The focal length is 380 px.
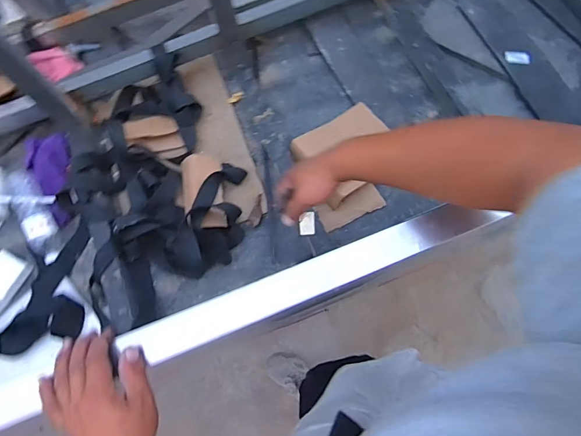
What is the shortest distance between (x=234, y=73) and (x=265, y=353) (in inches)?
39.28

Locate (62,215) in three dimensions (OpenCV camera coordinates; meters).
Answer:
(-0.536, -0.006, 0.900)

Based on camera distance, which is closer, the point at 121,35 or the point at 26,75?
the point at 26,75

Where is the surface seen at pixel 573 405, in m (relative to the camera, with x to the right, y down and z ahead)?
(0.141, 0.093, 0.193)

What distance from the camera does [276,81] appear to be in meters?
0.991

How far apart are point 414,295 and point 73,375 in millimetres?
1305

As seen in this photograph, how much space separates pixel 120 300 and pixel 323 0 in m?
0.853

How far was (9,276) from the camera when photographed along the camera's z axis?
33.30 inches

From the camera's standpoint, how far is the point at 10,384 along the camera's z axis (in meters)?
0.759

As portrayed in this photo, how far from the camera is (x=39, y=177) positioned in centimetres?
91.3

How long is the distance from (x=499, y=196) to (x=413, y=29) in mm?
709

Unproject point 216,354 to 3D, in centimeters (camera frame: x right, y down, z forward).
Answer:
(-27.8, 51.4, 145.1)

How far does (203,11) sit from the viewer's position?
1.051 metres

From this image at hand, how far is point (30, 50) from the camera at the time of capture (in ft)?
3.224

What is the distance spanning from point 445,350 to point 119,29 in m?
1.516

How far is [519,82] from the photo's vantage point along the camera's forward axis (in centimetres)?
92.1

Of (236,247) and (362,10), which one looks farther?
(362,10)

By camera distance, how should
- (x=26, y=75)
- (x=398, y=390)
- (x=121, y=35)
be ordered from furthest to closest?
(x=121, y=35), (x=26, y=75), (x=398, y=390)

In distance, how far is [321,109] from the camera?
3.164 ft

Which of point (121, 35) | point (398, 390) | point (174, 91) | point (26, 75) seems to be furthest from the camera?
point (121, 35)

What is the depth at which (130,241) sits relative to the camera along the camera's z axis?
83.1cm

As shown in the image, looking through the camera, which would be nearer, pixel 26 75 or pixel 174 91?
pixel 26 75

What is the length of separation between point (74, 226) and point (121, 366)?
57.8 cm
